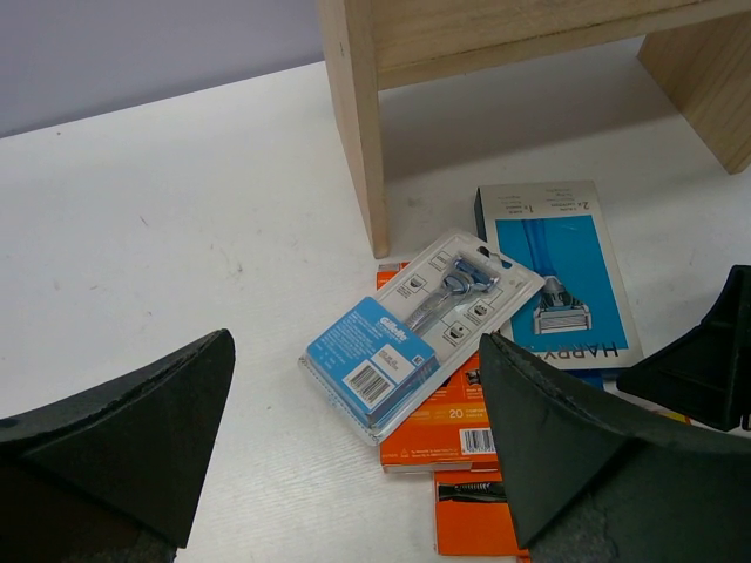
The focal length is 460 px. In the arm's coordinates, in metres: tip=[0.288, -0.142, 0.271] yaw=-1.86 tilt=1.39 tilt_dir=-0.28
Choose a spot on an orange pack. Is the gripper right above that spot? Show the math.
Orange pack: pixel (444, 436)
Going straight down, the gripper lands at: (383, 450)
Gap right in the image ≈ 0.043 m
Gap up in the image ≈ 0.010 m
Image right, in the arm's axes = (cos(yaw), sin(yaw)) = (cos(-1.86), sin(-1.86)) = (-0.285, -0.958)
Image up, in the arm's axes = (-sin(yaw), cos(yaw)) = (0.958, -0.285)
Move = gap right × image right + gap up × image up = 0.043 × (-0.285, -0.958) + 0.010 × (0.958, -0.285) = (-0.003, -0.044) m
New position = tip + move = (0.288, -0.142) + (-0.003, -0.044) = (0.285, -0.186) m
Distance to move = √((-0.003)² + (-0.044)²) = 0.044 m
Lined up (within 0.02 m)? 0.044 ≥ 0.02, so no
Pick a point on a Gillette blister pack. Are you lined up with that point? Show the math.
Gillette blister pack: pixel (397, 345)
Going straight down, the gripper lands at: (383, 450)
Gap right in the image ≈ 0.010 m
Gap up in the image ≈ 0.075 m
Image right, in the arm's axes = (cos(yaw), sin(yaw)) = (cos(-1.86), sin(-1.86)) = (-0.285, -0.958)
Image up, in the arm's axes = (-sin(yaw), cos(yaw)) = (0.958, -0.285)
Move = gap right × image right + gap up × image up = 0.010 × (-0.285, -0.958) + 0.075 × (0.958, -0.285) = (0.069, -0.031) m
New position = tip + move = (0.288, -0.142) + (0.069, -0.031) = (0.357, -0.173) m
Distance to move = √(0.069² + (-0.031)²) = 0.076 m
Lined up (within 0.02 m)? 0.076 ≥ 0.02, so no
